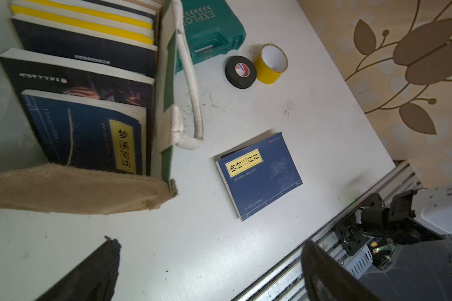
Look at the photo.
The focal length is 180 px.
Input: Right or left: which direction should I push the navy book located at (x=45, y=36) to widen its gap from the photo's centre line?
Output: Left
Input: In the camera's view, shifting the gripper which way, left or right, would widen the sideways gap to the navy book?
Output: Right
